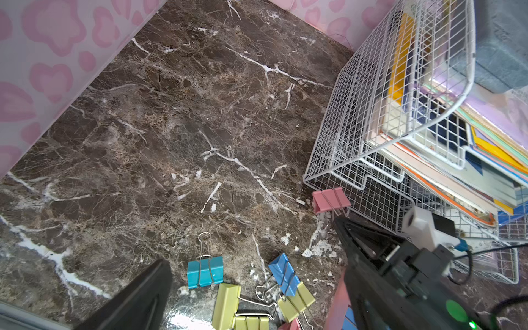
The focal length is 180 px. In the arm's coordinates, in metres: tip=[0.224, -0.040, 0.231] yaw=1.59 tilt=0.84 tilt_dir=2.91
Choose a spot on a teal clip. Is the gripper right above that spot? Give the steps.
Teal clip: pixel (205, 271)
Spot straight below the gripper: (222, 245)
Offset right in the image: about -0.025 m
Offset up in the image: about -0.030 m
Image right, in the arm's axes = (cos(yaw), sin(yaw)) = (cos(1.59), sin(1.59)) = (-0.019, 1.000)
Image up, in the arm's axes = (-sin(yaw), cos(yaw)) = (-1.000, -0.019)
Move = offset right * image right + offset up * image up = -0.025 * (-0.019, 1.000) + (-0.030) * (-1.000, -0.019) = (0.030, -0.024) m
Goal = tip + move = (0.224, -0.040) + (0.030, -0.024) = (0.254, -0.064) m
Length of the move = sqrt(0.030^2 + (-0.024)^2) = 0.038 m
Lined up (within 0.02 m)? 0.038 >= 0.02, so no
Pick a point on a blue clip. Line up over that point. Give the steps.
Blue clip: pixel (285, 275)
Spot straight below the gripper: (222, 245)
Offset right in the image: about 0.094 m
Offset up in the image: about -0.040 m
Image right, in the arm's axes = (cos(yaw), sin(yaw)) = (cos(1.59), sin(1.59)) = (-0.019, 1.000)
Image up, in the arm's axes = (-sin(yaw), cos(yaw)) = (-1.000, -0.019)
Move = offset right * image right + offset up * image up = 0.094 * (-0.019, 1.000) + (-0.040) * (-1.000, -0.019) = (0.038, 0.095) m
Goal = tip + move = (0.224, -0.040) + (0.038, 0.095) = (0.262, 0.055) m
Length of the move = sqrt(0.038^2 + 0.095^2) = 0.102 m
Lined up already (within 0.02 m)? 0.102 >= 0.02, so no
